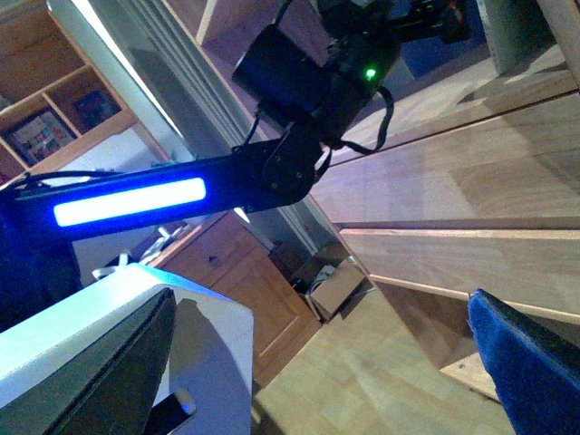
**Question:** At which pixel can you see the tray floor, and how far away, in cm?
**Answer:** This photo doesn't show any tray floor.

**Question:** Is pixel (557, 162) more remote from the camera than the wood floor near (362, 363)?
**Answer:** no

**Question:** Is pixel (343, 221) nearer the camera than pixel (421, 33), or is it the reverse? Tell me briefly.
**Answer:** The closer one is pixel (421, 33).

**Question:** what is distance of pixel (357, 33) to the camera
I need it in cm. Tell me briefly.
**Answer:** Its depth is about 32.7 centimetres.

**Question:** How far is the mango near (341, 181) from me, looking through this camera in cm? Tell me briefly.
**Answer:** No mango in view, so I can't say.

